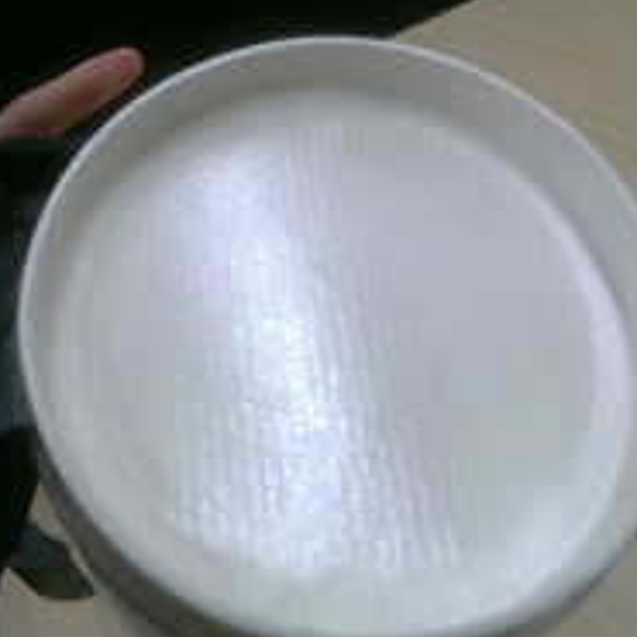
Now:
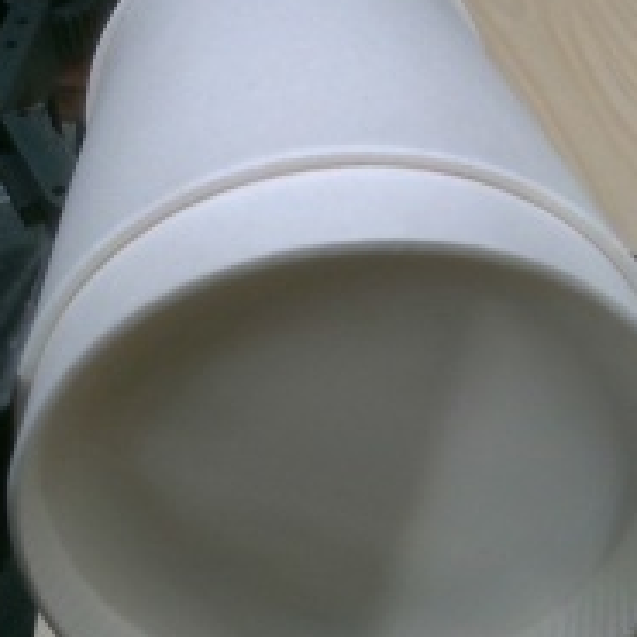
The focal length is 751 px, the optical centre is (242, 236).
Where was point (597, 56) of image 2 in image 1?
hidden
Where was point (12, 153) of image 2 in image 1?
moved
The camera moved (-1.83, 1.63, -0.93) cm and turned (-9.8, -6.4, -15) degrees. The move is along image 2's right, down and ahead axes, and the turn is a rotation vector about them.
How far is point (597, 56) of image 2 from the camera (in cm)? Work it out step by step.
Match in image 1: hidden, so can't triangulate
Estimated depth ≈ 37.5 cm
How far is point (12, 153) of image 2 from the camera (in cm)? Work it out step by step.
Match in image 1: it moved, so can't triangulate
Estimated depth ≈ 17.6 cm
